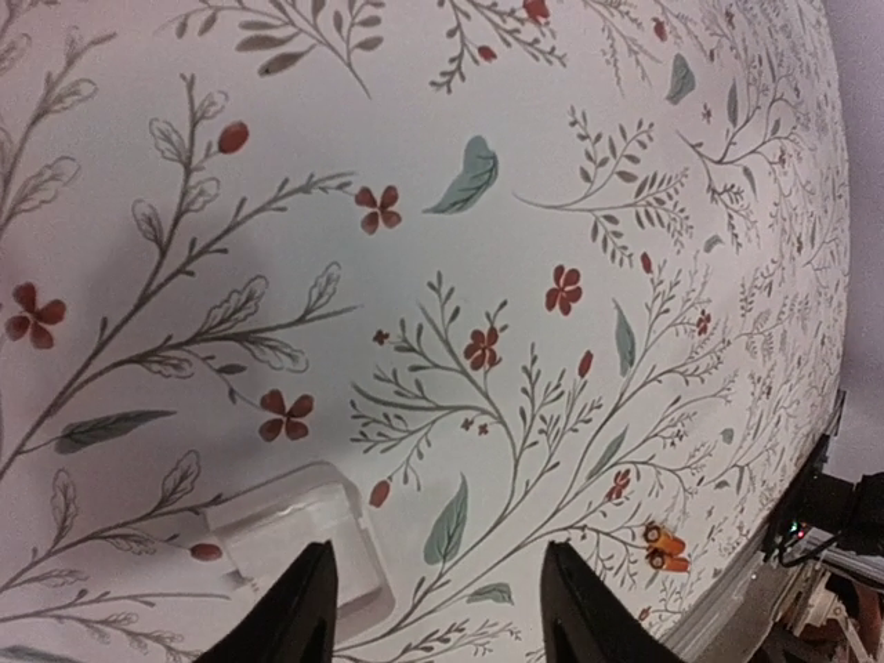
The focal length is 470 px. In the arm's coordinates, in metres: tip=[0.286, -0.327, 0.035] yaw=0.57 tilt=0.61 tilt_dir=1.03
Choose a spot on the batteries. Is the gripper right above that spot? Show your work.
Batteries: at (663, 546)
Spot straight below the gripper: (370, 497)
Error right in the image ≈ 0.162 m
Error up in the image ≈ -0.088 m
Image right, in the arm's axes = (cos(yaw), sin(yaw)) = (cos(0.57), sin(0.57)) = (0.842, 0.540)
Image up, in the arm's axes = (-sin(yaw), cos(yaw)) = (-0.540, 0.842)
Move = error right * image right + error up * image up = 0.162 * (0.842, 0.540) + (-0.088) * (-0.540, 0.842) = (0.184, 0.013) m
New position = tip + move = (0.286, -0.327) + (0.184, 0.013) = (0.470, -0.314) m
Distance to move = sqrt(0.184^2 + 0.013^2) = 0.184 m
Lined up (within 0.02 m)? 0.184 >= 0.02, so no
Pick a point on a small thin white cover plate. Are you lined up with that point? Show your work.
Small thin white cover plate: at (293, 531)
Spot straight below the gripper: (370, 497)
Error right in the image ≈ -0.023 m
Error up in the image ≈ -0.004 m
Image right, in the arm's axes = (cos(yaw), sin(yaw)) = (cos(0.57), sin(0.57)) = (0.842, 0.540)
Image up, in the arm's axes = (-sin(yaw), cos(yaw)) = (-0.540, 0.842)
Move = error right * image right + error up * image up = -0.023 * (0.842, 0.540) + (-0.004) * (-0.540, 0.842) = (-0.017, -0.016) m
New position = tip + move = (0.286, -0.327) + (-0.017, -0.016) = (0.269, -0.343) m
Distance to move = sqrt((-0.017)^2 + (-0.016)^2) = 0.023 m
Lined up (within 0.02 m)? 0.023 >= 0.02, so no
